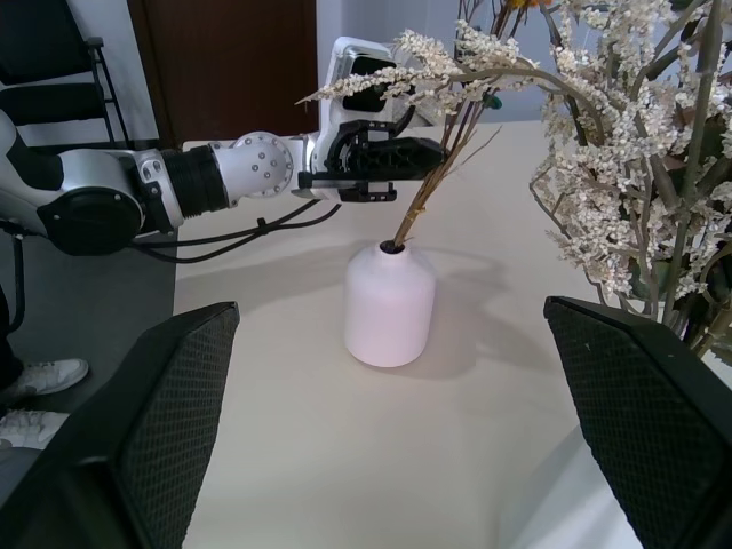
Give the depth of the short vase at pixel (388, 302) relative to the camera. I need it in centimeters. Answer in JSON.
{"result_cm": 34.6}
What's the distance to point (693, 142) from the camera position? I need it in centimeters. Answer in JSON.
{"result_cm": 13.7}
When you look at this photo, can you tell me which of the two, point (143, 410) or point (706, 65), is positioned farther away from the camera that took it? Answer in JSON.
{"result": "point (706, 65)"}
distance camera point (23, 509)
I need it in centimeters. Answer in JSON.
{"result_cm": 5.0}
Estimate depth: point (671, 421). I need it in centimeters. Answer in JSON.
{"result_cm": 6.3}
